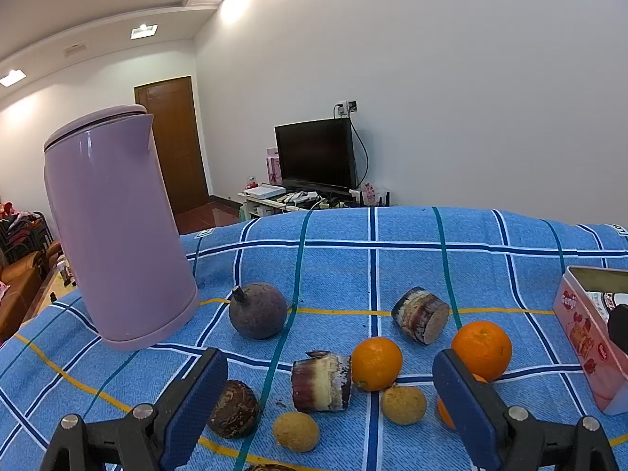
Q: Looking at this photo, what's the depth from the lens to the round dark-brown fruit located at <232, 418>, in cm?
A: 15.3 cm
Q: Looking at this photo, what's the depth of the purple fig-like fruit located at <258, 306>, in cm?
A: 23.0 cm
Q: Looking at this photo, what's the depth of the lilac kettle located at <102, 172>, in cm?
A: 17.6 cm
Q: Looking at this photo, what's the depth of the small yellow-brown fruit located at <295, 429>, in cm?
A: 14.6 cm
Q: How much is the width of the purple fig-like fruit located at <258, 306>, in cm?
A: 5.0 cm
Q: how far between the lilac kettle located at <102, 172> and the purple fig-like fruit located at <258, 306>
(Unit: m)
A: 0.181 m
